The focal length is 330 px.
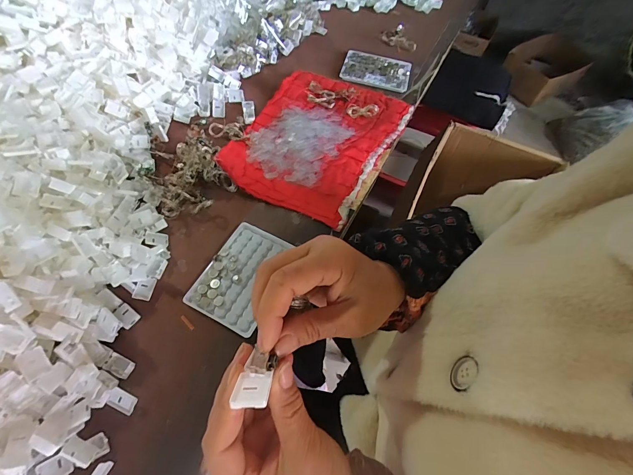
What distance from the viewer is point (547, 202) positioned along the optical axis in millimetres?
238

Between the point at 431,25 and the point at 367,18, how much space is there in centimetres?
18.6

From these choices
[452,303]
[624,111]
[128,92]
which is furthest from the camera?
[624,111]

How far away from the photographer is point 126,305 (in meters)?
0.39

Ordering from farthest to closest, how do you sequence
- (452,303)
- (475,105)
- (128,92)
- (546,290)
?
1. (475,105)
2. (128,92)
3. (452,303)
4. (546,290)

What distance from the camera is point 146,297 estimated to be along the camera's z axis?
39.0 cm

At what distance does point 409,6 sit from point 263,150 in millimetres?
621

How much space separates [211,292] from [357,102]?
1.354 ft

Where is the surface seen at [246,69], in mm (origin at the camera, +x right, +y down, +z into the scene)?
(-129, -309, 605)

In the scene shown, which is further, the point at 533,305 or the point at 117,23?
the point at 117,23

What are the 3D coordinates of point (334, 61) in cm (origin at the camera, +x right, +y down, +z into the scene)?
(3.7, -37.3, 70.0)

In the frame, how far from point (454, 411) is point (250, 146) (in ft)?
1.45

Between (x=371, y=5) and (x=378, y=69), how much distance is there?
27.8 centimetres

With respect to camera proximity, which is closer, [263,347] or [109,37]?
[263,347]

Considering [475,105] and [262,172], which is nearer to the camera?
[262,172]

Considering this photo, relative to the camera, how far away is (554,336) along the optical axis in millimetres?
181

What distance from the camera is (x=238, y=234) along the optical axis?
44.4cm

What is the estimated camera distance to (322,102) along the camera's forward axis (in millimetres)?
586

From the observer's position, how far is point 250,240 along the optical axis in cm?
44.2

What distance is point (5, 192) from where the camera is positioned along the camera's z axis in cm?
32.8

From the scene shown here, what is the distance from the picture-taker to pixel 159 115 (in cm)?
53.2

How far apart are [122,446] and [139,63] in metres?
0.52

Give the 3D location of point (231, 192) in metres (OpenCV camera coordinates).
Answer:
(-0.124, -0.065, 0.479)
